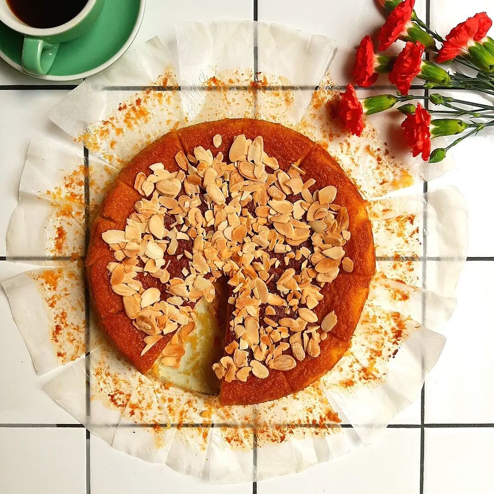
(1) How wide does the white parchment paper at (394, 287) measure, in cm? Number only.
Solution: 39.0
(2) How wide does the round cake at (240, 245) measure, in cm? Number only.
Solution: 22.8
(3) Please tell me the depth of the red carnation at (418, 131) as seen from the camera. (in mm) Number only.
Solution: 568
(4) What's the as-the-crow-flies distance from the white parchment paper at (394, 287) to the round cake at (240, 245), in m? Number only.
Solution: 0.142
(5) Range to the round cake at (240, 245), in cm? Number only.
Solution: 57.3
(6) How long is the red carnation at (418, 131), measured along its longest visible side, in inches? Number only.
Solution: 1.8
